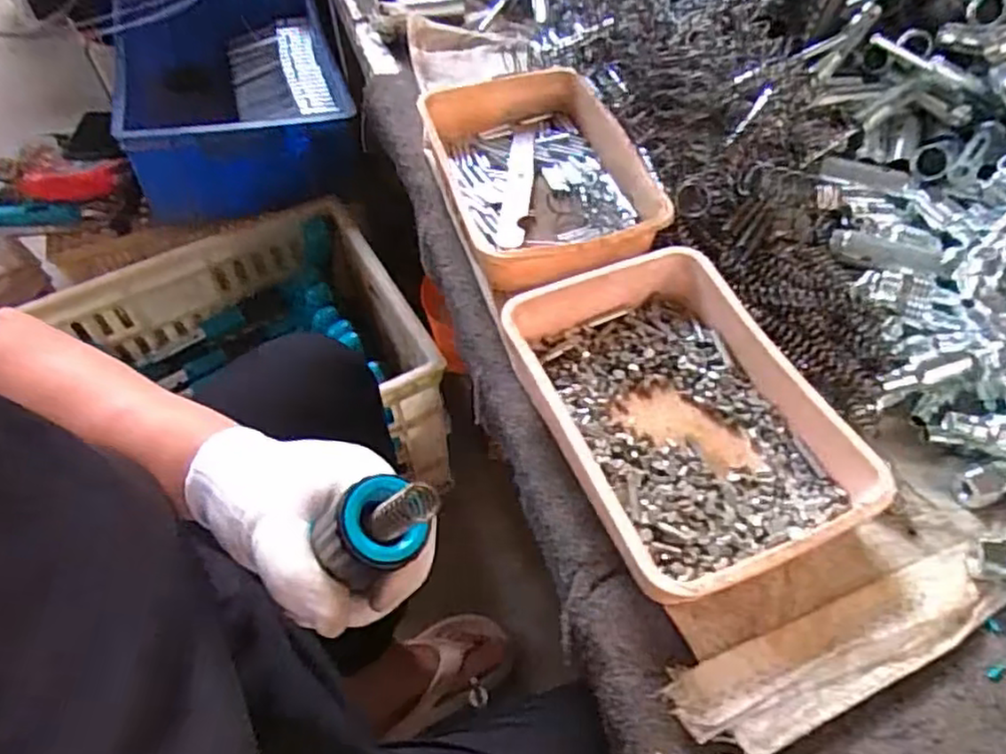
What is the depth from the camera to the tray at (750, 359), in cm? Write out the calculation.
Edge pixels: (601, 267), (775, 567)
Physical size across the view ≈ 19.6 cm
Size in pixels = √((775 − 601)² + (567 − 267)²) = 347 px
Focal length ≈ 700 px
Distance from the camera = focal length × physical size / size in pixels = 700 × 19.6 / 347 = 39.5 cm
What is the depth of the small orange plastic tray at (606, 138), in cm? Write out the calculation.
Edge pixels: (446, 205), (636, 147)
Physical size across the view ≈ 14.8 cm
Size in pixels = √((636 − 446)² + (205 − 147)²) = 199 px
Distance from the camera = focal length × physical size / size in pixels = 700 × 14.8 / 199 = 52.1 cm
